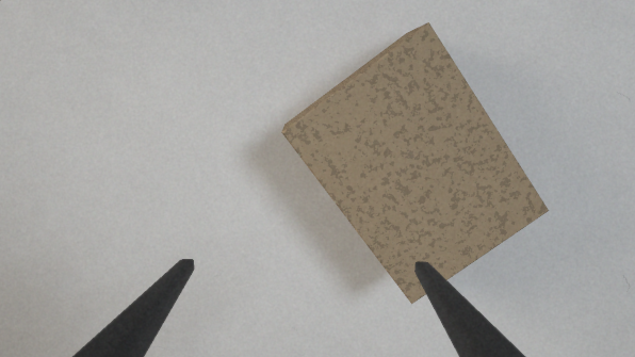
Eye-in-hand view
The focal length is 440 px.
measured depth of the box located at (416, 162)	8.4 in.
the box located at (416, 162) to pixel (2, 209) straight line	9.2 in.
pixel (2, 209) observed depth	10.0 in.
